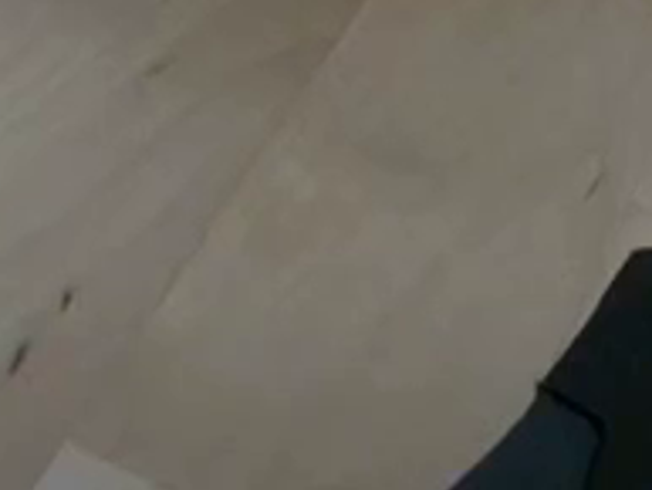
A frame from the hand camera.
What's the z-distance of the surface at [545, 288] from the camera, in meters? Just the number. 0.131
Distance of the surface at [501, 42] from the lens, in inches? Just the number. 5.7
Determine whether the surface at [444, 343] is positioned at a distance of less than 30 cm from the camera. Yes.
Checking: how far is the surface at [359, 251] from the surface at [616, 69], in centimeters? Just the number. 4.2
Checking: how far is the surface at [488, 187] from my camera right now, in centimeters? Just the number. 13.7
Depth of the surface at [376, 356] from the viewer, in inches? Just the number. 5.2
